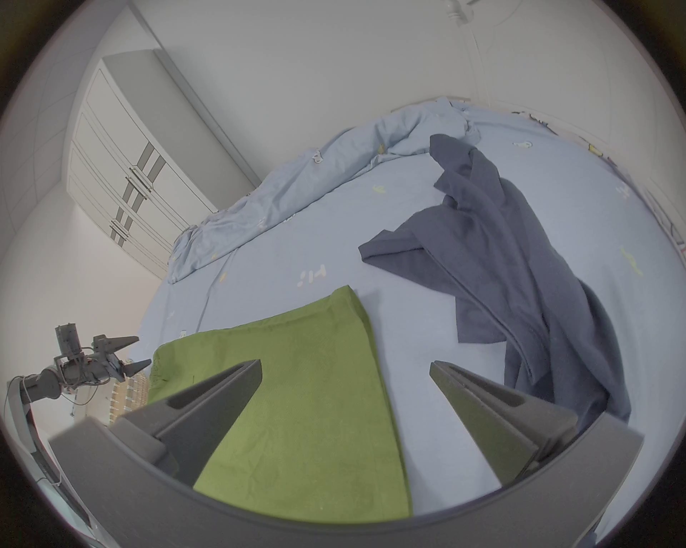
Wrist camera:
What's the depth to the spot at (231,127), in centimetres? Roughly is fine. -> 100 centimetres.
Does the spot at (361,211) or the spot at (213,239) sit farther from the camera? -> The spot at (213,239).
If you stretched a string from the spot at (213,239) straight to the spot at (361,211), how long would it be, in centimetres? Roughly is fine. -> 55 centimetres.
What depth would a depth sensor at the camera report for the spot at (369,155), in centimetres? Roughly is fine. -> 43 centimetres.
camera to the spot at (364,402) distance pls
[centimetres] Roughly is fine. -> 14 centimetres.
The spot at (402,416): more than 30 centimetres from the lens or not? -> No.
